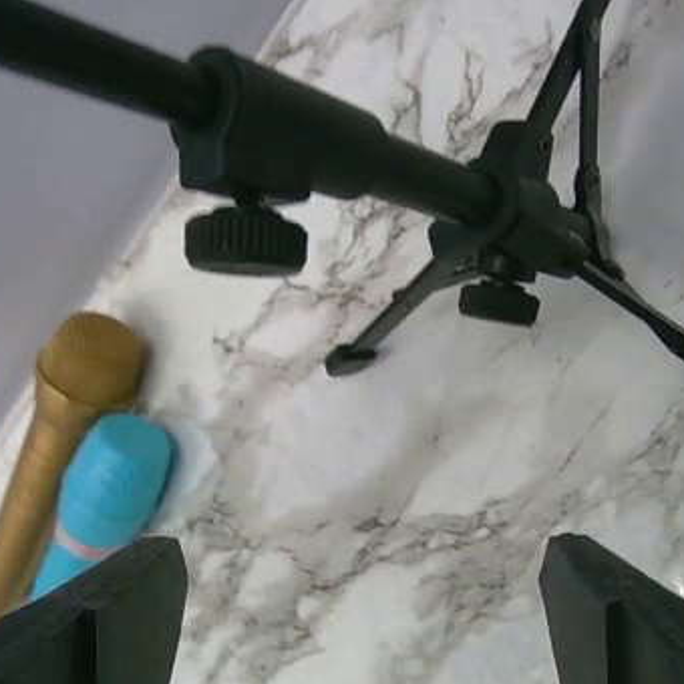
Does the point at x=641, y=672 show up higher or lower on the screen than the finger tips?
Lower

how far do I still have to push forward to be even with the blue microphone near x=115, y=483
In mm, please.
147 millimetres

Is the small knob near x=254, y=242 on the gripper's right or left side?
Left

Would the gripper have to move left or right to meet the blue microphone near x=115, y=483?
Left

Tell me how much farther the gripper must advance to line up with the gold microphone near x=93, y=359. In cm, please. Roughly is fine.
20 centimetres

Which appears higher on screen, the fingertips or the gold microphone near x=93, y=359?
The gold microphone near x=93, y=359

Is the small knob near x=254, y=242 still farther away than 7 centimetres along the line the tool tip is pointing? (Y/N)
N

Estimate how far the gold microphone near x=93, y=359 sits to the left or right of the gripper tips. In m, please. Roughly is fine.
Left 0.14 metres

